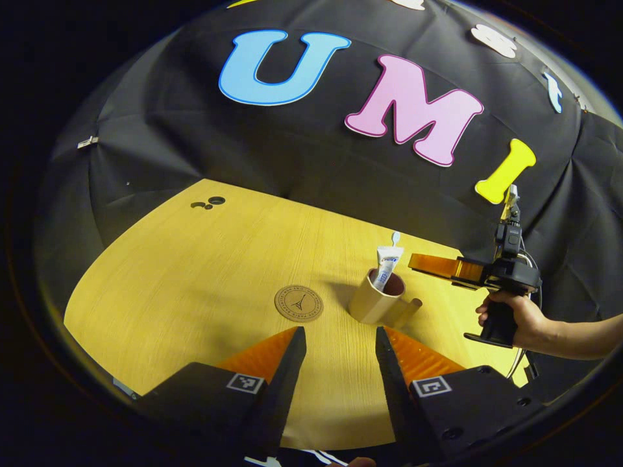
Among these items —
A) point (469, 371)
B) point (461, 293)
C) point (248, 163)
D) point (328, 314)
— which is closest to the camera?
point (469, 371)

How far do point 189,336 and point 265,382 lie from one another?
27.1 centimetres

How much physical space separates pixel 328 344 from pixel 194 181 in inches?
29.51

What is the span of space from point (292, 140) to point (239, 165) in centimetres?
20.8

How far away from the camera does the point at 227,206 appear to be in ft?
1.940

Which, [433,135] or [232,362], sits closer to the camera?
[232,362]

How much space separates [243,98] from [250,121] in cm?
9.2

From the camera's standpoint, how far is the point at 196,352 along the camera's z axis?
0.232 meters

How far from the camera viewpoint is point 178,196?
57.5 centimetres

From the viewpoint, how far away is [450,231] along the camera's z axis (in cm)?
66.7

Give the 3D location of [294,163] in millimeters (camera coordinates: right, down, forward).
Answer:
(-59, -245, 615)

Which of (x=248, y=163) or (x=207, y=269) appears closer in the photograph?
(x=207, y=269)

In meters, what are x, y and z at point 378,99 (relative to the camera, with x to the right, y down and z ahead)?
(0.160, -0.415, 0.432)

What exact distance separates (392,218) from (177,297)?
68.0 centimetres

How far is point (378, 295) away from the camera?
310 mm

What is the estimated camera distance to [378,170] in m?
0.583

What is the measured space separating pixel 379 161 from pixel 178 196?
64.5 centimetres

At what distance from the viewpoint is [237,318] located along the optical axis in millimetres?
310

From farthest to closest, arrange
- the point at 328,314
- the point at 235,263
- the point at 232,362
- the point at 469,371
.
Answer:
the point at 235,263
the point at 328,314
the point at 232,362
the point at 469,371

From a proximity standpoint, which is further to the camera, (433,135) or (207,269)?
(433,135)

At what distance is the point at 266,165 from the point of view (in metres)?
0.633

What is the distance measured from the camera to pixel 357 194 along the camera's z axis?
2.136 feet

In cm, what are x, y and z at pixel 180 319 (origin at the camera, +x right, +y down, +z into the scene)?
(-22.8, 15.6, 27.1)
